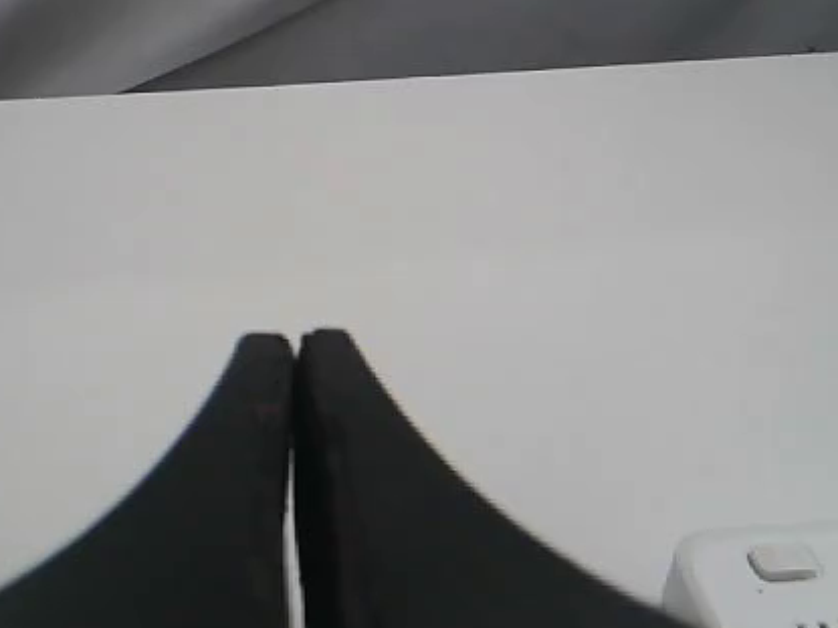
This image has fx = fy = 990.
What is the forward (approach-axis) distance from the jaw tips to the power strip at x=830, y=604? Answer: 12.2 centimetres
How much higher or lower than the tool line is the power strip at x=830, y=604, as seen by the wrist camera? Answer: down by 14.0 centimetres
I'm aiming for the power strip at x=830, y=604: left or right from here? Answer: right
